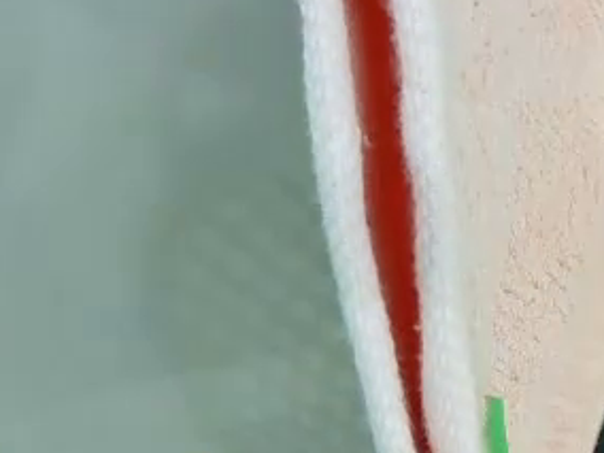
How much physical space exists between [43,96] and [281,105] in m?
0.157

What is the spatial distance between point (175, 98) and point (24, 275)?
6.21 inches

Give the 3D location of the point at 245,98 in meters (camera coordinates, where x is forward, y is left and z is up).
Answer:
(0.485, 0.037, 0.080)

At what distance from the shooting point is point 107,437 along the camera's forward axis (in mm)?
524

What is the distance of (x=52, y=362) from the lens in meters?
0.515

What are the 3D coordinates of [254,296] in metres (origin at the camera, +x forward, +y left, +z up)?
(0.506, 0.032, -0.046)

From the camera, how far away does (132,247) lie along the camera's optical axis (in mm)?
501

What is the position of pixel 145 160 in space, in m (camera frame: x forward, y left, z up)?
(0.492, 0.101, 0.042)

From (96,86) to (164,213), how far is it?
9.4 cm

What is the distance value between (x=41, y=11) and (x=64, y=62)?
38 mm

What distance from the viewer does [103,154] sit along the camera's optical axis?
0.491m

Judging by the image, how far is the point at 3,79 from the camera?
0.483 m

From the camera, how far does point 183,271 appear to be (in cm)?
50.4

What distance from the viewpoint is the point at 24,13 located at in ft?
1.562

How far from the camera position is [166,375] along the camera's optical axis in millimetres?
516

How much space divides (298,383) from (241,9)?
0.816 ft

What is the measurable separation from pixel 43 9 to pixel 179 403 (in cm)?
27.8

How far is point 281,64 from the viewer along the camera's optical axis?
18.95 inches
